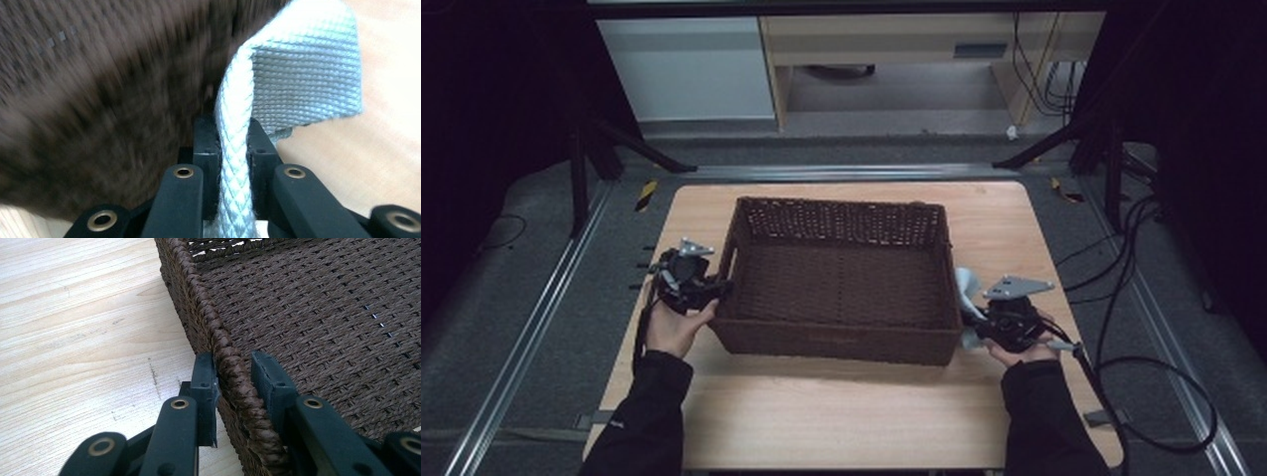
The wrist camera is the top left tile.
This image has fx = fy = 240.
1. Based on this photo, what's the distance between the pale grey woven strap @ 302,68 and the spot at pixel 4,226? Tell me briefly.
Looks like 0.20 m.
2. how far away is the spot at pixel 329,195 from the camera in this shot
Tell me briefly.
0.06 m or so.
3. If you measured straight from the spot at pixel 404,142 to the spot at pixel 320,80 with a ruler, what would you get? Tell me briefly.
Roughly 0.12 m in a straight line.
